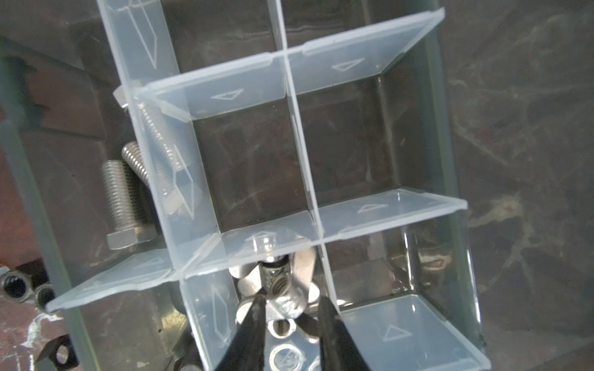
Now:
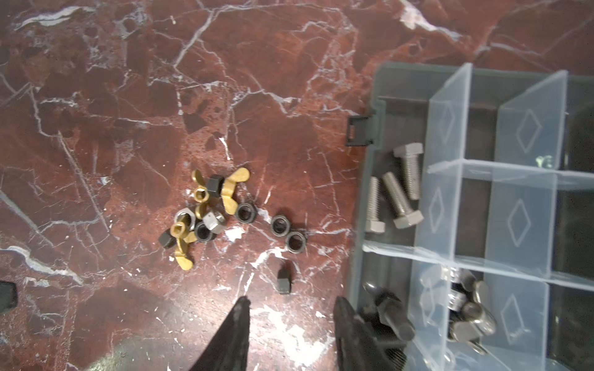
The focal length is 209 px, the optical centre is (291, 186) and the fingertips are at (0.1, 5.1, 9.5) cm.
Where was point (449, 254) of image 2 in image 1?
[171, 261]
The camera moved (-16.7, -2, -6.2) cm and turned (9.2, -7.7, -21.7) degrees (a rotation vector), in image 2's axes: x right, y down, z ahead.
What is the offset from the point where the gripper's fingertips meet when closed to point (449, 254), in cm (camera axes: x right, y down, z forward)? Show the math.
Match in image 1: (171, 261)
Lens distortion: small
Without the rotation = (171, 261) rotated by (-9.2, 7.7, 21.7) degrees = (176, 248)
Shift in x = 176 - 449 = -273 px
Pixels from centre = 176 - 291 = -115 px
Depth = (focal length × move right - pixels from centre × move ahead) / shift = (209 × (-16.7) - (-115) × (-6.2)) / (-273) = (-3490.3 - 713) / (-273) = -4203.3 / (-273) = 15.4 cm
Right of the camera ≈ 11.7 cm
Down from the camera ≈ 4.7 cm
Offset = (right, down, depth) - fingertips = (11.7, 4.7, 15.4) - (0.1, 5.1, 9.5) = (11.6, -0.4, 5.9) cm
Is that point where the fingertips would close? no
